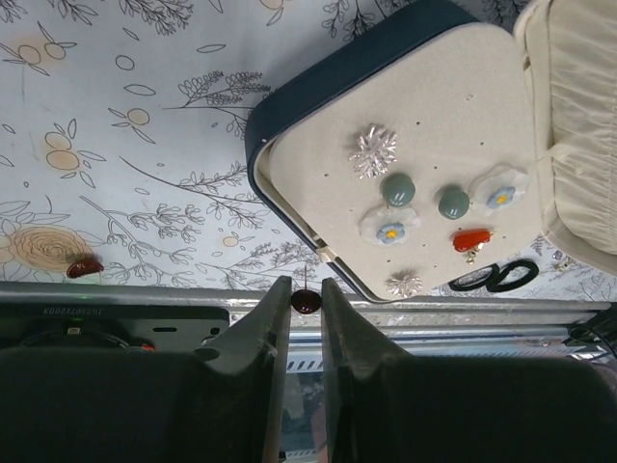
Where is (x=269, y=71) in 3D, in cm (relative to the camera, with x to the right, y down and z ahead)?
(-1.7, -6.8, 15.3)

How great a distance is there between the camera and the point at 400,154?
0.15 m

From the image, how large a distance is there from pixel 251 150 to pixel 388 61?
5.9cm

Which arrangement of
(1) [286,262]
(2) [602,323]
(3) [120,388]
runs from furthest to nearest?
1. (2) [602,323]
2. (1) [286,262]
3. (3) [120,388]

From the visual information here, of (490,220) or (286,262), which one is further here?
(286,262)

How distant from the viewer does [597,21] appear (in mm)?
114

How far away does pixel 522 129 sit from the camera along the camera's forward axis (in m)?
0.15

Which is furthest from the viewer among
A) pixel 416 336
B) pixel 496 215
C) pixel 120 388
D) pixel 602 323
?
pixel 602 323

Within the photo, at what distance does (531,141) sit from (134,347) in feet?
0.90

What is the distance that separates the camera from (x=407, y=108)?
5.44 inches

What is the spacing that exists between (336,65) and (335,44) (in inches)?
0.54

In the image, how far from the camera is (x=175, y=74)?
14.8 cm

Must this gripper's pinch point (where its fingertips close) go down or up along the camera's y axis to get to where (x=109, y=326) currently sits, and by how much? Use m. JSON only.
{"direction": "down", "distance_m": 0.042}

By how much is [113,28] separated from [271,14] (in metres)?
0.06

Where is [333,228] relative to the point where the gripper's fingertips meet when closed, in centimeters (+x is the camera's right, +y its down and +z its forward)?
(1.5, -2.3, 3.2)

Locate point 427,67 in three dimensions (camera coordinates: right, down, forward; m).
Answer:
(0.040, -0.058, 0.128)

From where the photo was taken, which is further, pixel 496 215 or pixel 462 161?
pixel 496 215

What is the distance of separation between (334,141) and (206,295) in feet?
0.53

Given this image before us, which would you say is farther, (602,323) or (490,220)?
(602,323)

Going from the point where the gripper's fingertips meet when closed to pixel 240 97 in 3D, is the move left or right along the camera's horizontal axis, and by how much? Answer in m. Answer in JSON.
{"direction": "left", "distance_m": 0.026}

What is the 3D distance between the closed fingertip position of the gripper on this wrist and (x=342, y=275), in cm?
7.1

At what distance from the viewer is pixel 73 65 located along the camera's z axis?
0.453ft

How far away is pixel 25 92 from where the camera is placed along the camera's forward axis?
0.14 meters

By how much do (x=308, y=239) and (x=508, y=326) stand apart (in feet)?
1.03

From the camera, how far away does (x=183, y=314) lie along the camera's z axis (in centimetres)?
26.5

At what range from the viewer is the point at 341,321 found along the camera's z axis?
0.315ft

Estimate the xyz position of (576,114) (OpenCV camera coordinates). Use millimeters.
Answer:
(103, -47, 143)
